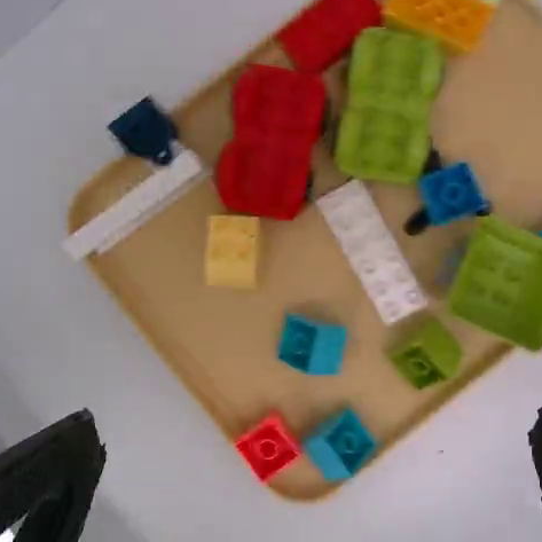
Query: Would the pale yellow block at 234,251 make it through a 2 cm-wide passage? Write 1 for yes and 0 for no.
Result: 0
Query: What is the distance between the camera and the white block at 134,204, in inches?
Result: 10.5 in
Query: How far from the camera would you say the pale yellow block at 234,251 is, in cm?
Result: 28.8 cm
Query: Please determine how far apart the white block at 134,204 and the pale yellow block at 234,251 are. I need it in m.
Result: 0.066 m
